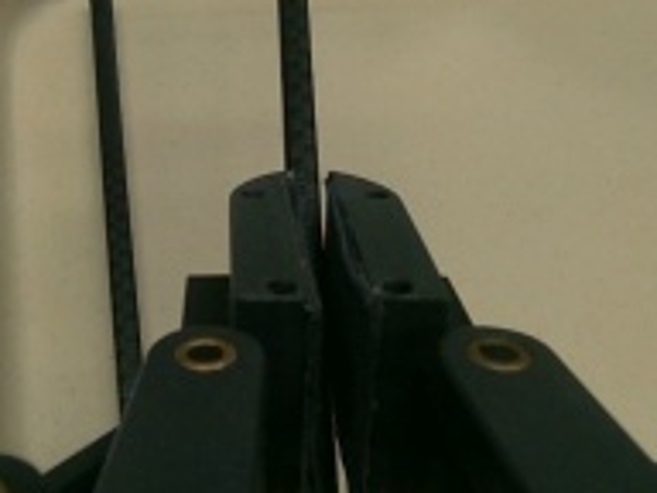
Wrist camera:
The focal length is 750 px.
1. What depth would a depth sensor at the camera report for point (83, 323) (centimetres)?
It's roughly 14.8 cm from the lens.
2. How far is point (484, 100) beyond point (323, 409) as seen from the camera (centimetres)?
12.4 cm behind.
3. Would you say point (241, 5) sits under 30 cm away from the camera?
yes
